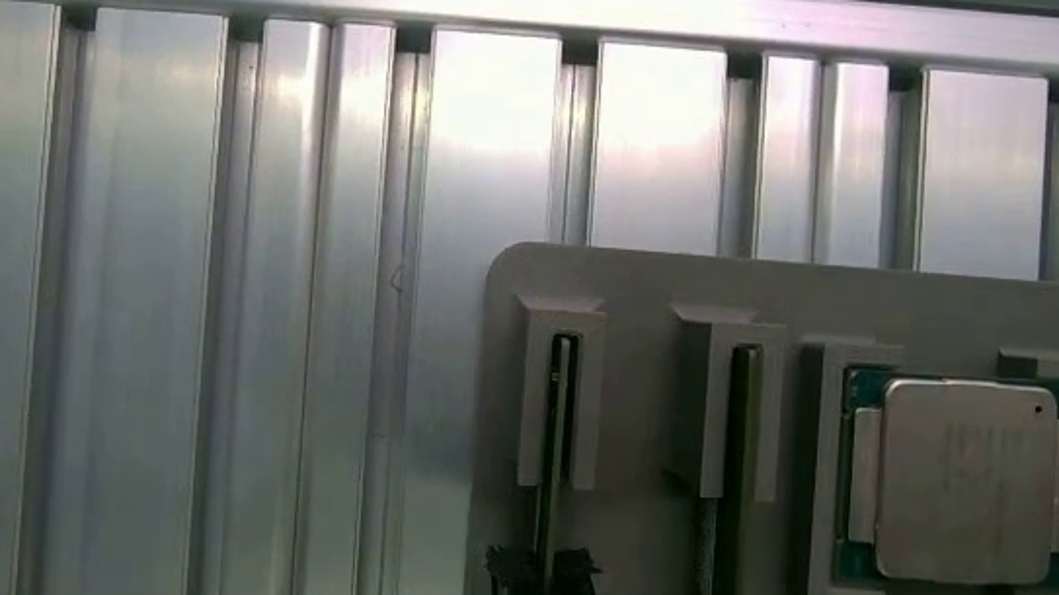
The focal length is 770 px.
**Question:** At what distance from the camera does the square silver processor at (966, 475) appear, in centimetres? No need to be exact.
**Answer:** Approximately 16 cm.

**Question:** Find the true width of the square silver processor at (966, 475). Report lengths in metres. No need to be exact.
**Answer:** Close to 0.04 m.

